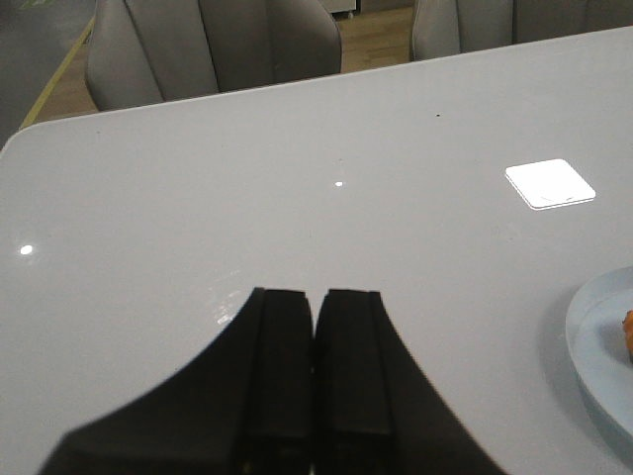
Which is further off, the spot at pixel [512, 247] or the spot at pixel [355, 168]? spot at pixel [355, 168]
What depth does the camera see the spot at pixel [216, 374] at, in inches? 3.1
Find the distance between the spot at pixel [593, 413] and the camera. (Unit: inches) 13.4
